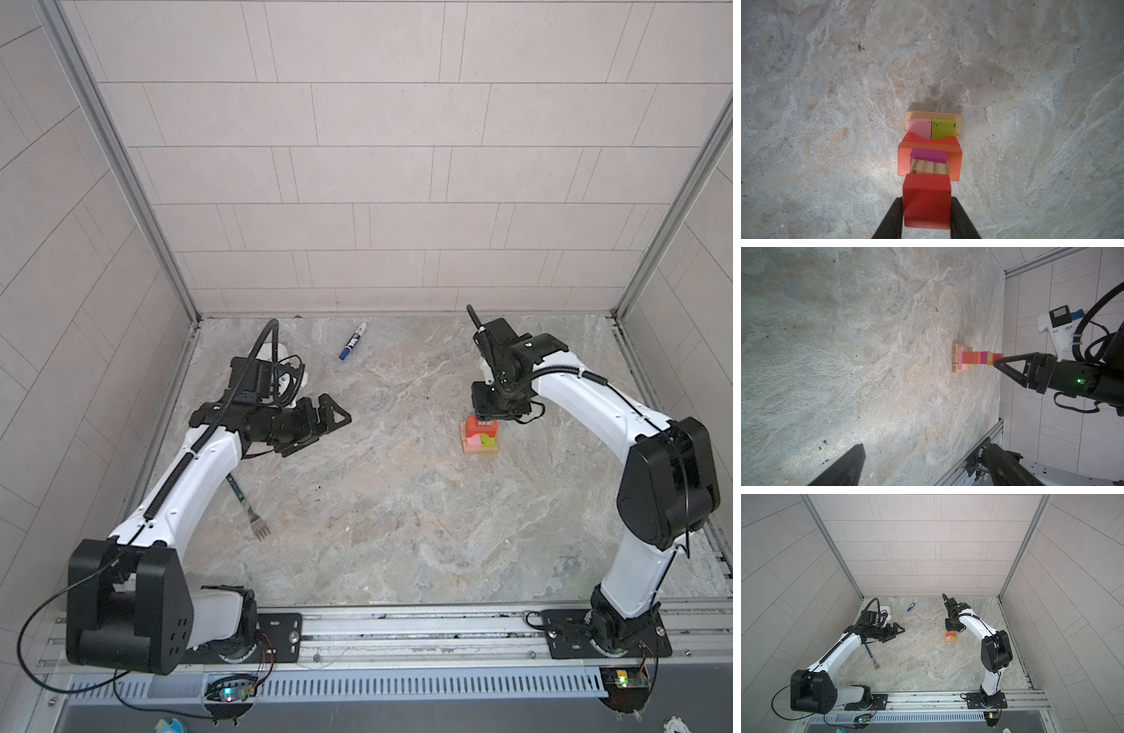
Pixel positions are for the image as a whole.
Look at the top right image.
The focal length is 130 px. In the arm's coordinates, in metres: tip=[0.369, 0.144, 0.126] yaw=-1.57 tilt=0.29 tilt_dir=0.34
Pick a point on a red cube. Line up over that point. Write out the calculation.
Red cube: at (926, 198)
Spot straight below the gripper: (924, 205)
Gap right in the picture ≈ 0.002 m
Gap up in the picture ≈ 0.012 m
Picture right, in the arm's axes = (cos(yaw), sin(yaw)) = (cos(-1.57), sin(-1.57)) = (0.001, -1.000)
Picture up, in the arm's axes = (-sin(yaw), cos(yaw)) = (1.000, 0.001)
Move = gap right * picture right + gap up * picture up = 0.002 * (0.001, -1.000) + 0.012 * (1.000, 0.001) = (0.012, -0.002) m
Goal = tip + move = (0.369, 0.144) + (0.012, -0.002) = (0.381, 0.142) m
Distance to move = sqrt(0.012^2 + (-0.002)^2) = 0.012 m
Lined up before moving (within 0.02 m)? 0.012 < 0.02, so yes
